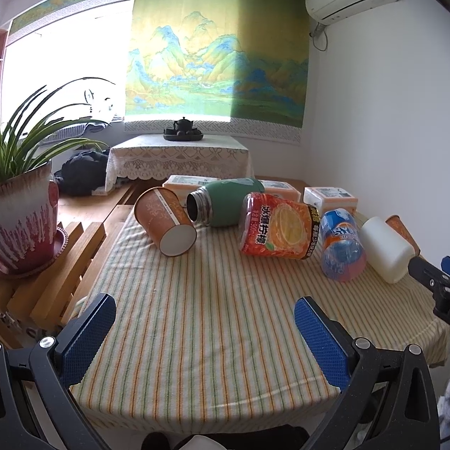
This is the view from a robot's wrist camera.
Question: With a barrier placed midway between the white cup at column 384, row 248 and the orange paper cup at column 165, row 222, which side of it in the image, right or left, would the arm reach to grab the white cup at column 384, row 248?
1) right 2) left
Answer: 1

Question: If I put my fingers on the left side of the green flask, from the camera's view, are they between the green flask and the white cup at column 384, row 248?
1) yes 2) no
Answer: 2

Question: If the arm swaps the places of the orange juice bottle at column 278, row 227 and the orange paper cup at column 165, row 222, which way does the orange paper cup at column 165, row 222 travel in the image, left or right?
1) left 2) right
Answer: 2

